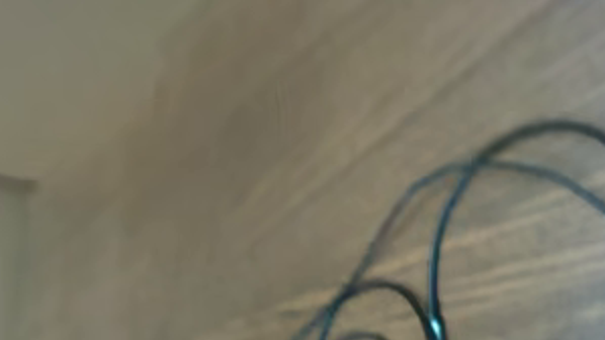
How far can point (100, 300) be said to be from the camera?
815 mm

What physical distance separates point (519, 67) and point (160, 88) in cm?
50.0

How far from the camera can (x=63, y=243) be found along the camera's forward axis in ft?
3.134

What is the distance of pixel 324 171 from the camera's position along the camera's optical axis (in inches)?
20.73

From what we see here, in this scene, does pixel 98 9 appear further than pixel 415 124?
Yes

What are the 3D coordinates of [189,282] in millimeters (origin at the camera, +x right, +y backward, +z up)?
(-115, -654, -114)

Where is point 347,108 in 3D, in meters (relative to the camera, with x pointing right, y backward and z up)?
(0.034, -0.524, 0.047)

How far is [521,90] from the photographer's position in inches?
15.88

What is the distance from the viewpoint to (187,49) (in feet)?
2.527

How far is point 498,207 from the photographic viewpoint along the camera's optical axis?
39.5 cm

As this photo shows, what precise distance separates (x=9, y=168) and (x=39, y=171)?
4.8 centimetres

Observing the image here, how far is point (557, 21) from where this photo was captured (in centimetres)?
39.5

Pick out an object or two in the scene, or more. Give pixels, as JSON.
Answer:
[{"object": "cables", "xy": [434, 276]}]

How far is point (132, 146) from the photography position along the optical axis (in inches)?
32.79

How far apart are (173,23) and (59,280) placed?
41.8cm

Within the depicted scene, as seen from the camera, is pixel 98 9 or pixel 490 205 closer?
pixel 490 205

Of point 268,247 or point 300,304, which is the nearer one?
point 300,304

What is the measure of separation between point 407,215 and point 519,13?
14.5 cm
